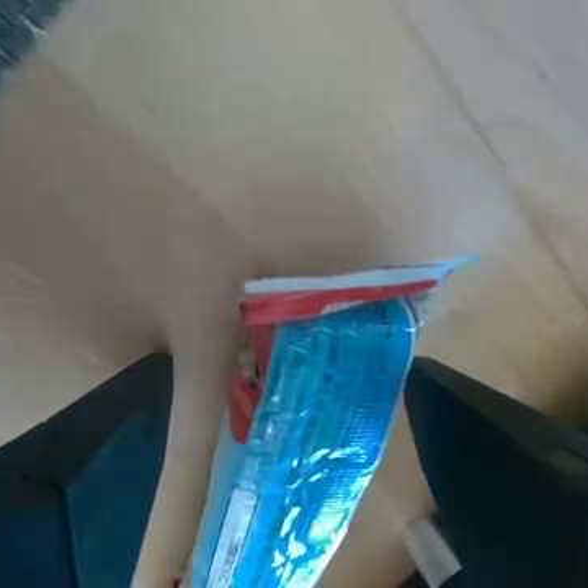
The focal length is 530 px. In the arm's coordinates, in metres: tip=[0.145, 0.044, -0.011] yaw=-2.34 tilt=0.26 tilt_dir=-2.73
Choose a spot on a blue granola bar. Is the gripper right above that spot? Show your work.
Blue granola bar: at (325, 428)
Spot straight below the gripper: (296, 385)
Gap right in the image: about 0.003 m
Gap up in the image: about -0.003 m
Image right, in the arm's axes = (cos(yaw), sin(yaw)) = (cos(-2.34), sin(-2.34)) = (-0.696, -0.718)
Image up, in the arm's axes = (-sin(yaw), cos(yaw)) = (0.718, -0.696)
Move = gap right * image right + gap up * image up = 0.003 * (-0.696, -0.718) + (-0.003) * (0.718, -0.696) = (-0.004, 0.000) m
Goal = tip + move = (0.145, 0.044) + (-0.004, 0.000) = (0.141, 0.044) m
Length of the move = sqrt((-0.004)^2 + 0.000^2) = 0.004 m
Lined up (within 0.02 m)? 0.004 < 0.02, so yes
